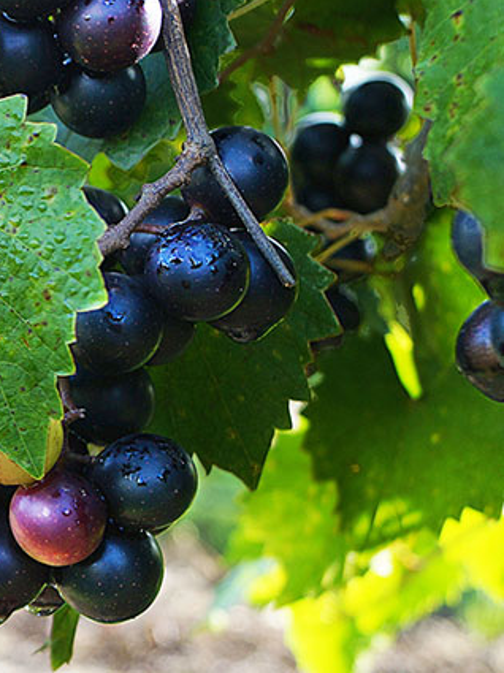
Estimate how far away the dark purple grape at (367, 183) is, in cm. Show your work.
Edges: (367, 142), (367, 214)
True span ≈ 2.2 cm
Span in the image = 214 - 142 = 72 px
Focal length ≈ 1900 px
Depth = focal length * true span / span in the image = 1900 * 2.2 / 72 = 58.1 cm
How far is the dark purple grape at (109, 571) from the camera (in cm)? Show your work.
Edges: (55, 576), (164, 576)
True span ≈ 2.5 cm
Span in the image = 164 - 55 = 109 px
Depth = focal length * true span / span in the image = 1900 * 2.5 / 109 = 43.6 cm
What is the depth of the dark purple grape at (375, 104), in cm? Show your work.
Edges: (342, 108), (410, 108)
True span ≈ 2.1 cm
Span in the image = 410 - 342 = 68 px
Depth = focal length * true span / span in the image = 1900 * 2.1 / 68 = 58.7 cm
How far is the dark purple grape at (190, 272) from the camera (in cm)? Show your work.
Edges: (144, 272), (249, 272)
True span ≈ 2.3 cm
Span in the image = 249 - 144 = 105 px
Depth = focal length * true span / span in the image = 1900 * 2.3 / 105 = 41.6 cm
